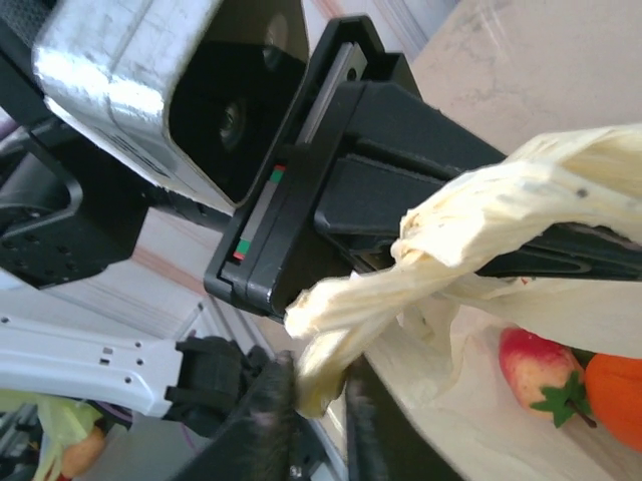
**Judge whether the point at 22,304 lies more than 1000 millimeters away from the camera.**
No.

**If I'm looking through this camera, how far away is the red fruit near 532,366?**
Approx. 278 millimeters.

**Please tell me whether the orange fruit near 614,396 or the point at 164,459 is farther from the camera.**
The point at 164,459.

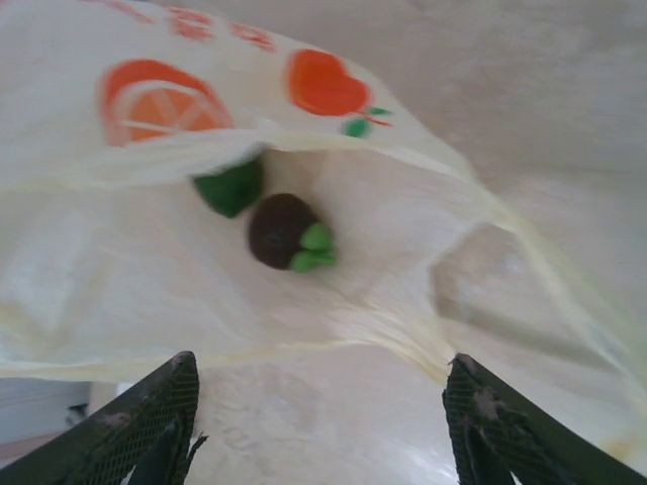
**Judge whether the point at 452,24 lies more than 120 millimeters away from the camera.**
Yes.

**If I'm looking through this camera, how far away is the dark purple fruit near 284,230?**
Approx. 291 millimeters.

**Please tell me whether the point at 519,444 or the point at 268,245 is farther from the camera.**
The point at 268,245.

